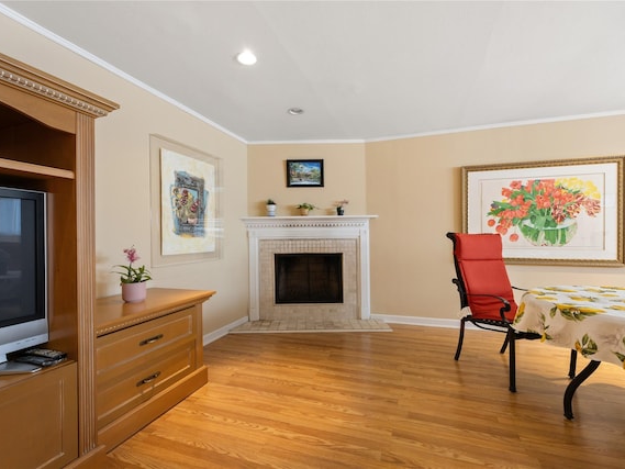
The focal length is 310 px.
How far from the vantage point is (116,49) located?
211 centimetres

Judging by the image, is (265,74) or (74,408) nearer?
(74,408)

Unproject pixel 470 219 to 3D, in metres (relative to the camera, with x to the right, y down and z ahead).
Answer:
(1.89, -0.18, 3.76)

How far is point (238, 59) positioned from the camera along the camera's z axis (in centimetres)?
226

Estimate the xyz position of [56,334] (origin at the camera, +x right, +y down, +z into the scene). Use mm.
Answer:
(-1227, 479, 1485)

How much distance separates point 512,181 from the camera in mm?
3619

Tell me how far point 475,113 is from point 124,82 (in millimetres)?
3344

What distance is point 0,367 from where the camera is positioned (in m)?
1.30

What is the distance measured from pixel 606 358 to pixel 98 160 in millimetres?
3271

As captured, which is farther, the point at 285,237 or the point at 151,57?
the point at 285,237

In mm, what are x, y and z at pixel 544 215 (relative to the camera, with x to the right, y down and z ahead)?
(2582, -208, 3528)

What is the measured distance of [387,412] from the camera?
6.56 feet

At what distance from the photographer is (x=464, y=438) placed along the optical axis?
174cm

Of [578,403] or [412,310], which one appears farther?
[412,310]

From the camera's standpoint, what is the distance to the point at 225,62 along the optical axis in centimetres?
230

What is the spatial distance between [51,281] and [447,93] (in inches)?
127

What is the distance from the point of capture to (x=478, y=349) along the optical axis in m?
3.08

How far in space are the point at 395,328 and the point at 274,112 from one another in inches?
112

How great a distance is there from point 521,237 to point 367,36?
2.88 m

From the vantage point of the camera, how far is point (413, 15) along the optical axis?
1857 mm

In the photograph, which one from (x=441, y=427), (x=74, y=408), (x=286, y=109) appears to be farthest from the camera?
(x=286, y=109)

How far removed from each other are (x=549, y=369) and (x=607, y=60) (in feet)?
8.00

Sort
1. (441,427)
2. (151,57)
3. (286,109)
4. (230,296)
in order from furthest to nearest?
(230,296) > (286,109) > (151,57) > (441,427)
